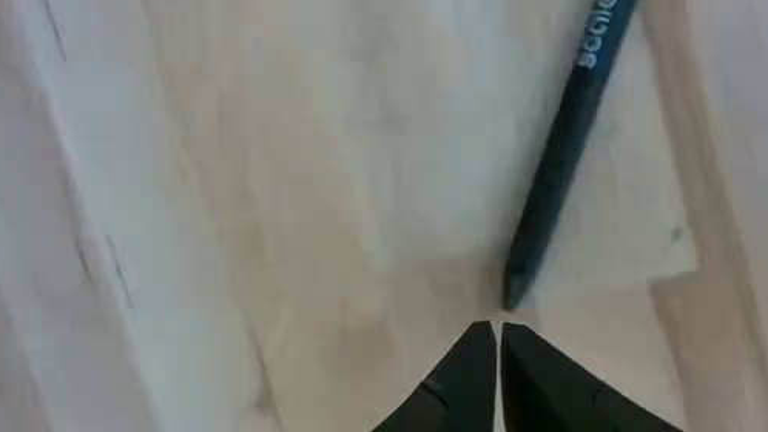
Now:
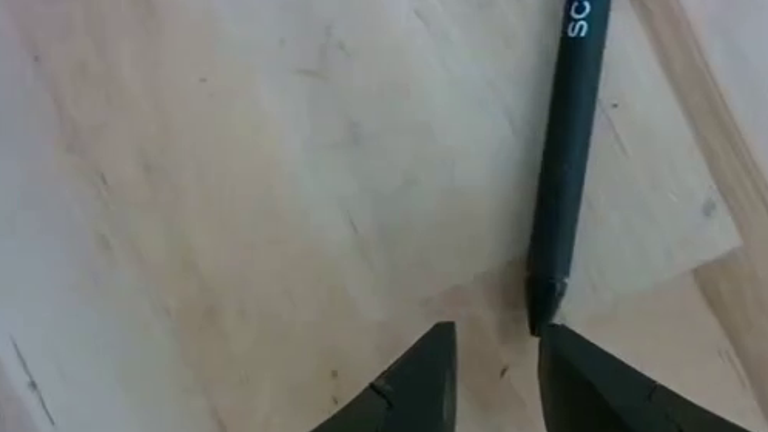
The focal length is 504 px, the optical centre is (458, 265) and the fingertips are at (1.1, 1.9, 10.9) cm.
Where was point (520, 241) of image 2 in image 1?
[509, 225]
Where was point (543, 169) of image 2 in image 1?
[538, 172]
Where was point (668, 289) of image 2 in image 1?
[625, 292]
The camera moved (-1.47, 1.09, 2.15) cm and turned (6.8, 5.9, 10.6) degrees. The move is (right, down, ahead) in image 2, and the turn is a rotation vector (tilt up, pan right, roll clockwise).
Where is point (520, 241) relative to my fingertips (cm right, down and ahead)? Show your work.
In image 1: (509, 225)
Lens distortion: small
Corrected for the turn = (509, 225) rotated by (-6.8, -5.9, -10.6) degrees = (454, 281)
Disparity in x = 454 - 520 = -66 px
Pixels from centre = 454 - 458 = -4 px
Depth = (focal length × move right - pixels from centre × move ahead) / disparity = (504 × (-1.47) - (-4) × 2.15) / (-66) = (-740.88 - (-8.6)) / (-66) = -732.28 / (-66) = 11.1 cm
Right of the camera = (x - centre x) × depth / focal length = (520 - 458) × 11.1 / 504 = 1.4 cm
Down from the camera = (y - centre y) × depth / focal length = (241 - 265) × 11.1 / 504 = -0.5 cm
Offset = (right, down, depth) - fingertips = (1.4, -0.5, 11.1) - (1.1, 1.9, 10.9) = (0.3, -2.4, 0.2) cm
Is that point where the fingertips would close? no
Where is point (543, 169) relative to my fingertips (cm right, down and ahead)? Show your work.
In image 1: (538, 172)
Lens distortion: small
Corrected for the turn = (538, 172) rotated by (-6.8, -5.9, -10.6) degrees = (472, 225)
Disparity in x = 472 - 543 = -71 px
Pixels from centre = 472 - 458 = 14 px
Depth = (focal length × move right - pixels from centre × move ahead) / disparity = (504 × (-1.47) - 14 × 2.15) / (-71) = (-740.88 - 30.1) / (-71) = -770.98 / (-71) = 10.9 cm
Right of the camera = (x - centre x) × depth / focal length = (543 - 458) × 10.9 / 504 = 1.8 cm
Down from the camera = (y - centre y) × depth / focal length = (169 - 265) × 10.9 / 504 = -2.1 cm
Offset = (right, down, depth) - fingertips = (1.8, -2.1, 10.9) - (1.1, 1.9, 10.9) = (0.7, -4.0, 0.0) cm
Is that point where the fingertips would close? no
